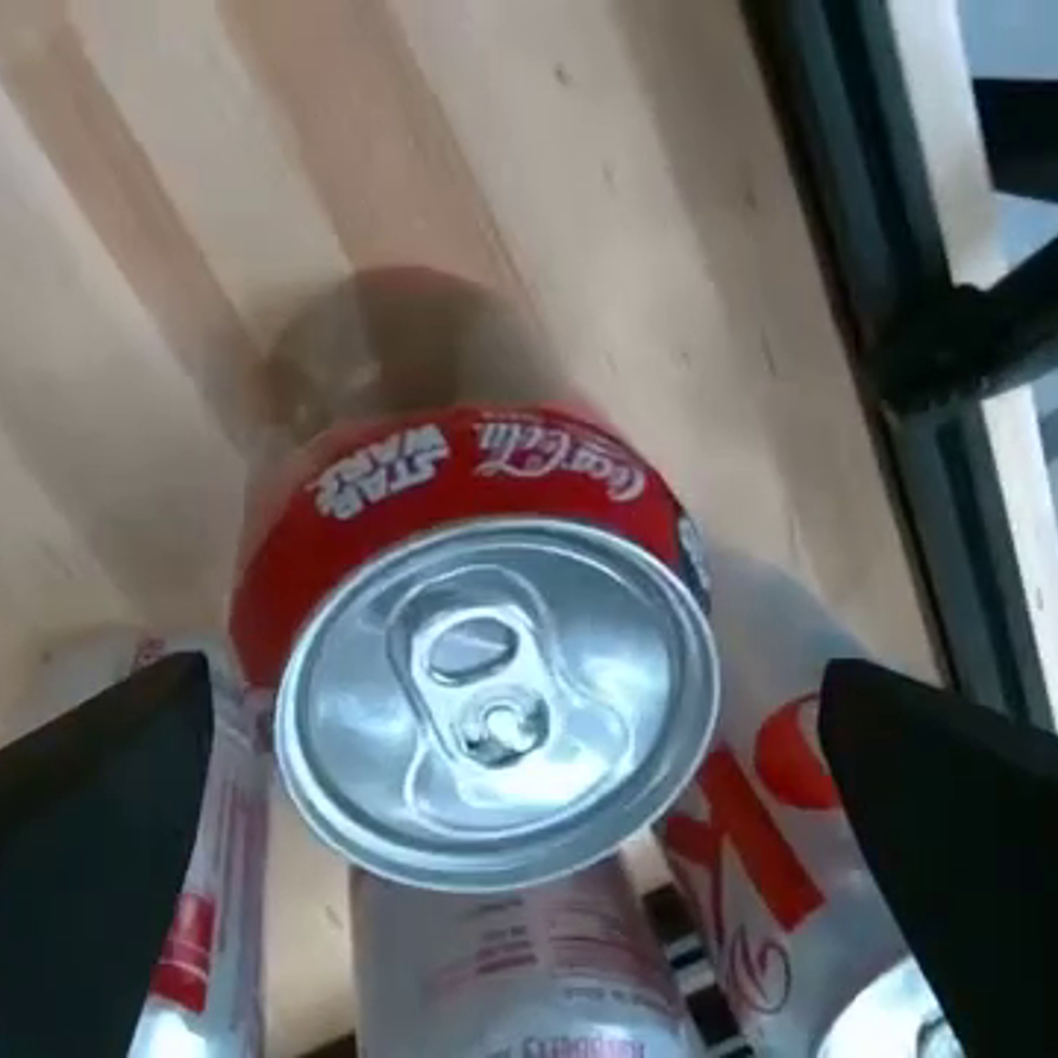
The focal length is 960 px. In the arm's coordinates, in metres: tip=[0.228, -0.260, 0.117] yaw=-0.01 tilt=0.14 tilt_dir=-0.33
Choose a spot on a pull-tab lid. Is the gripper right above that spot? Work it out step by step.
Pull-tab lid: pixel (501, 680)
Spot straight below the gripper: (515, 620)
Error right in the picture ≈ -0.002 m
Error up in the picture ≈ -0.009 m
Picture right, in the arm's axes = (cos(yaw), sin(yaw)) = (cos(-0.01), sin(-0.01)) = (1.000, -0.010)
Picture up, in the arm's axes = (-sin(yaw), cos(yaw)) = (0.010, 1.000)
Move = error right · picture right + error up · picture up = -0.002 · (1.000, -0.010) + (-0.009) · (0.010, 1.000) = (-0.002, -0.009) m
New position = tip + move = (0.228, -0.260) + (-0.002, -0.009) = (0.226, -0.269) m
Distance to move = √((-0.002)² + (-0.009)²) = 0.009 m
Lined up (within 0.02 m)? 0.009 < 0.02, so yes
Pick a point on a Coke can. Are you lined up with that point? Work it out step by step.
Coke can: pixel (468, 612)
Spot straight below the gripper: (515, 620)
Error right in the picture ≈ -0.007 m
Error up in the picture ≈ 0.001 m
Picture right, in the arm's axes = (cos(yaw), sin(yaw)) = (cos(-0.01), sin(-0.01)) = (1.000, -0.010)
Picture up, in the arm's axes = (-sin(yaw), cos(yaw)) = (0.010, 1.000)
Move = error right · picture right + error up · picture up = -0.007 · (1.000, -0.010) + 0.001 · (0.010, 1.000) = (-0.007, 0.001) m
New position = tip + move = (0.228, -0.260) + (-0.007, 0.001) = (0.221, -0.259) m
Distance to move = √((-0.007)² + 0.001²) = 0.007 m
Lined up (within 0.02 m)? 0.007 < 0.02, so yes
